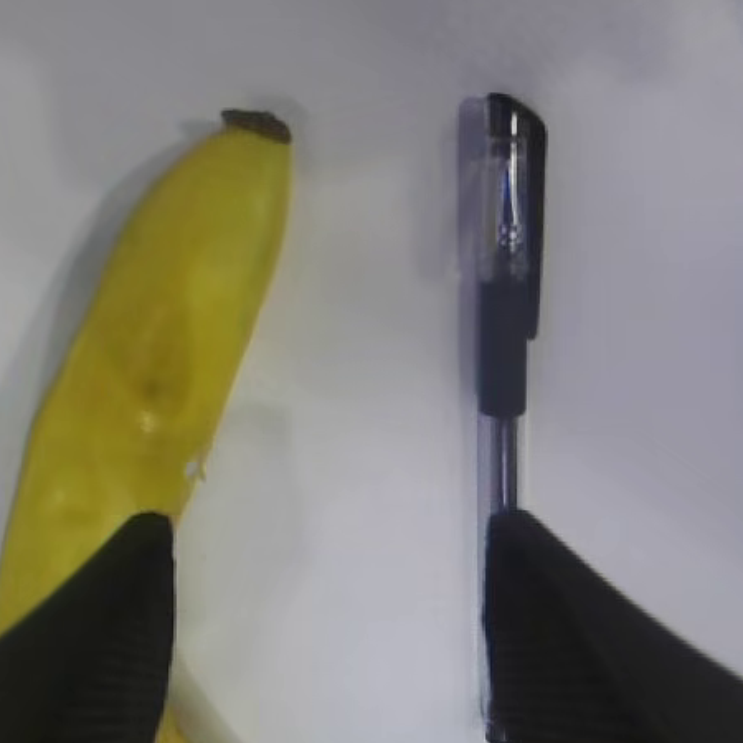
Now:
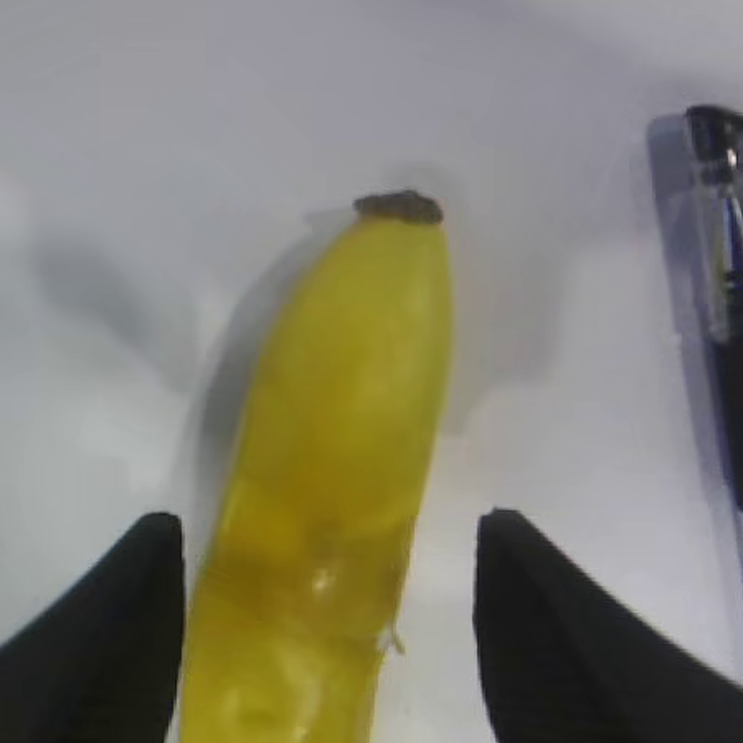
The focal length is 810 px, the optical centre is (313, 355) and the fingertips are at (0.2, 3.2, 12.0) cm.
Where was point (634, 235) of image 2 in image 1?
[438, 187]
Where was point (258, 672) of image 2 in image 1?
[82, 481]
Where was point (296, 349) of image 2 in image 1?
[155, 222]
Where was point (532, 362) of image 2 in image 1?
[345, 275]
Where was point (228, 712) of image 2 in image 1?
[53, 508]
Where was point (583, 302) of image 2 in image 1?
[392, 235]
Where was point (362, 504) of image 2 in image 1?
[191, 354]
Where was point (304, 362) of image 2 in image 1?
[160, 233]
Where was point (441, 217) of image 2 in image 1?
[289, 139]
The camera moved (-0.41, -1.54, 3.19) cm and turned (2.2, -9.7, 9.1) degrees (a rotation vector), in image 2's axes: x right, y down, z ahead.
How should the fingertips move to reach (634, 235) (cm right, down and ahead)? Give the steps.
Same point in image 1: (438, 187)
Lens distortion: small
Without the rotation = (438, 187) rotated by (-2.2, 9.7, -9.1) degrees = (554, 184)
Parallax in x = 554 - 634 = -80 px
Pixels from centre = 554 - 313 = 241 px
Depth = (focal length * move right - pixels from centre * move ahead) / parallax = (810 * (-0.41) - 241 * 3.19) / (-80) = (-332.1 - 768.79) / (-80) = -1100.89 / (-80) = 13.8 cm
Right of the camera = (x - centre x) * depth / focal length = (634 - 313) * 13.8 / 810 = 5.5 cm
Down from the camera = (y - centre y) * depth / focal length = (235 - 355) * 13.8 / 810 = -2.0 cm
Offset = (right, down, depth) - fingertips = (5.5, -2.0, 13.8) - (0.2, 3.2, 12.0) = (5.3, -5.2, 1.8) cm
Between the fingers? no
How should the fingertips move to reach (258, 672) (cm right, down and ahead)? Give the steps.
Same point in image 1: (82, 481)
Lens distortion: small
Without the rotation = (82, 481) rotated by (-2.2, 9.7, -9.1) degrees = (248, 532)
Parallax in y = 532 - 672 = -140 px
Pixels from centre = 532 - 355 = 177 px
Depth = (focal length * move down - pixels from centre * move ahead) / parallax = (810 * (-1.54) - 177 * 3.19) / (-140) = (-1247.4 - 564.63) / (-140) = -1812.03 / (-140) = 12.9 cm
Right of the camera = (x - centre x) * depth / focal length = (258 - 313) * 12.9 / 810 = -0.9 cm
Down from the camera = (y - centre y) * depth / focal length = (672 - 355) * 12.9 / 810 = 5.0 cm
Offset = (right, down, depth) - fingertips = (-0.9, 5.0, 12.9) - (0.2, 3.2, 12.0) = (-1.1, 1.8, 0.9) cm
Between the fingers? no
